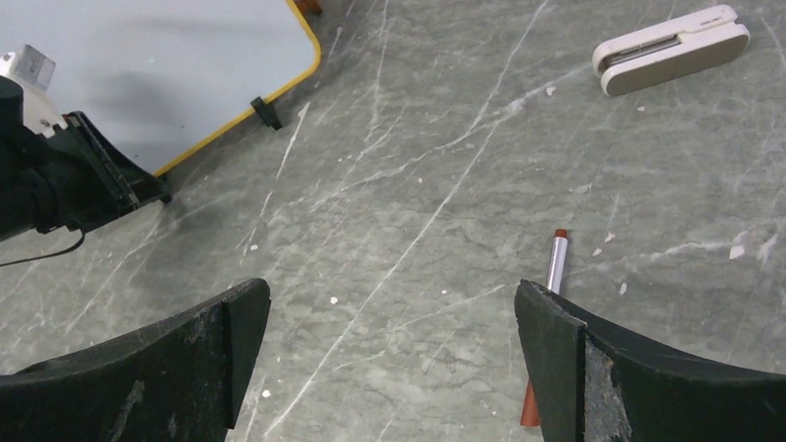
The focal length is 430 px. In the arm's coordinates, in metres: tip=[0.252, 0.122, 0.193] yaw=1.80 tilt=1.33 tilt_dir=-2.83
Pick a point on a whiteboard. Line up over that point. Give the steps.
Whiteboard: pixel (167, 63)
Where the gripper would land: (484, 368)
Offset right in the picture ≈ -0.285 m
Offset up in the picture ≈ 0.300 m
Picture right, in the arm's axes = (cos(yaw), sin(yaw)) = (cos(1.80), sin(1.80)) = (-0.227, 0.974)
Picture up, in the arm's axes = (-sin(yaw), cos(yaw)) = (-0.974, -0.227)
Move = offset right · picture right + offset up · picture up = -0.285 · (-0.227, 0.974) + 0.300 · (-0.974, -0.227) = (-0.228, -0.346) m
Target = tip + move = (0.252, 0.122) + (-0.228, -0.346) = (0.024, -0.224) m
Distance to move = √((-0.228)² + (-0.346)²) = 0.414 m
Lined up to begin with (within 0.02 m)? 0.414 ≥ 0.02, so no
